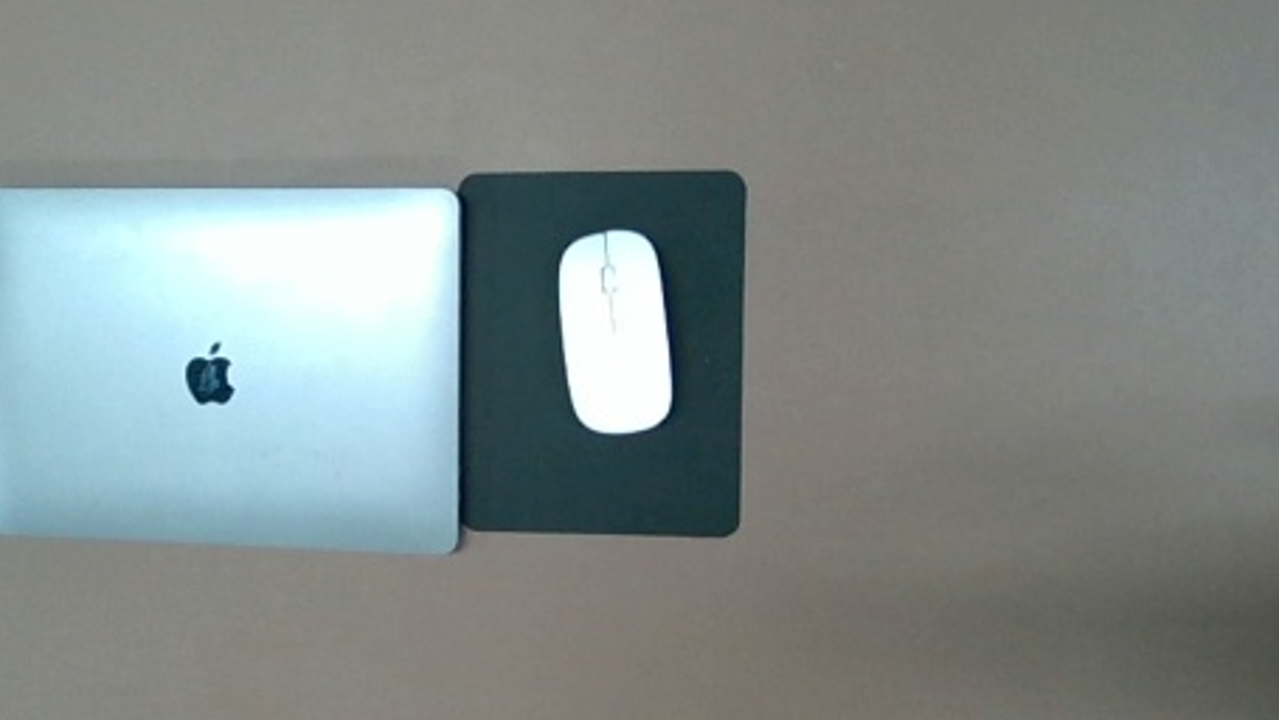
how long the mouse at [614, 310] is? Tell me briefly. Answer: About 114 millimetres.
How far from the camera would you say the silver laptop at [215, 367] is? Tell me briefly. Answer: 647 millimetres or so.
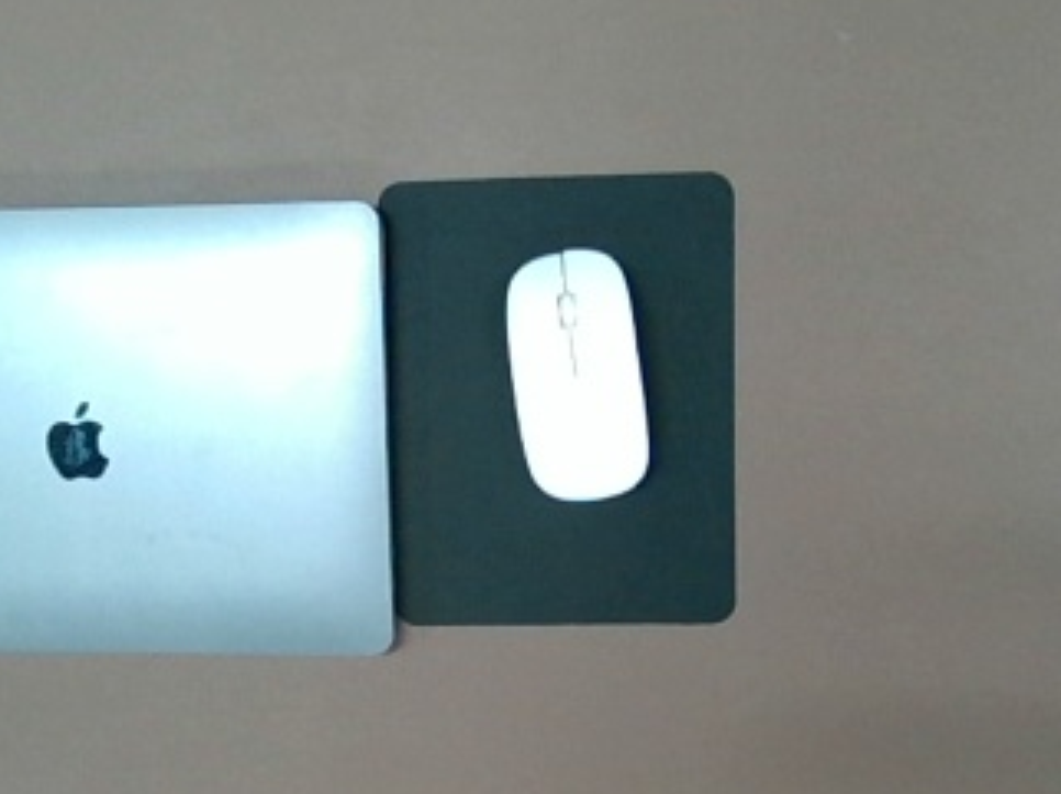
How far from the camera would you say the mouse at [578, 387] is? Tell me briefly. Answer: 577 millimetres or so.
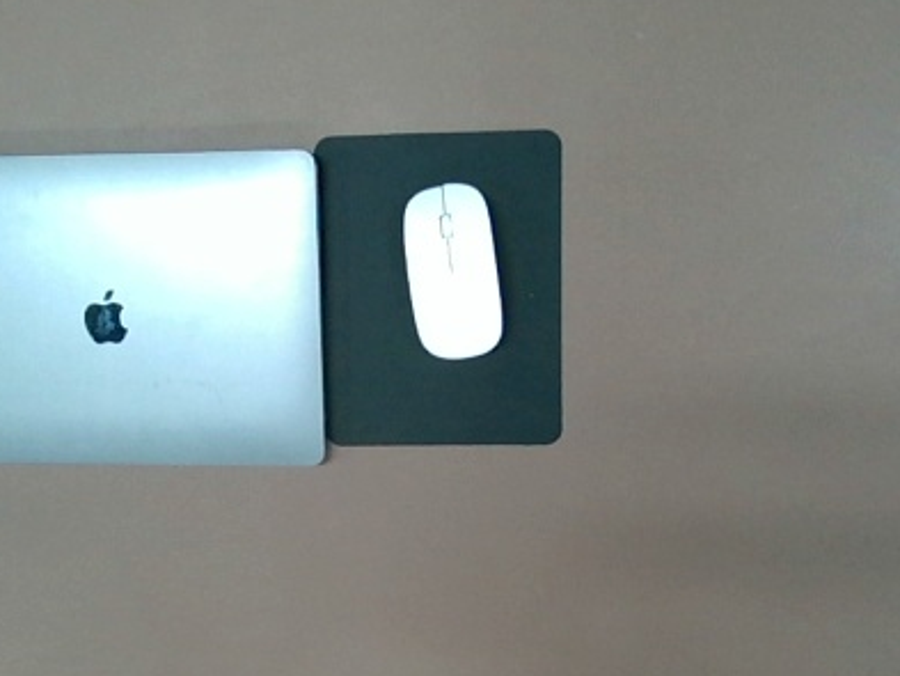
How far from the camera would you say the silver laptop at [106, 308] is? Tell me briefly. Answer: 609 millimetres or so.
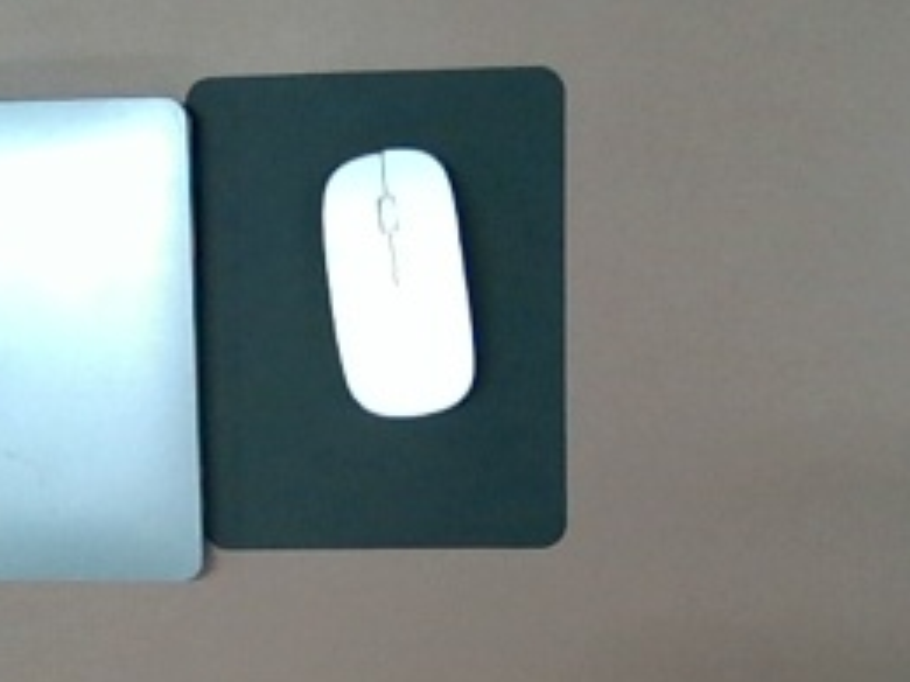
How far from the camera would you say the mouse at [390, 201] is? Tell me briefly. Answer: 572 millimetres or so.
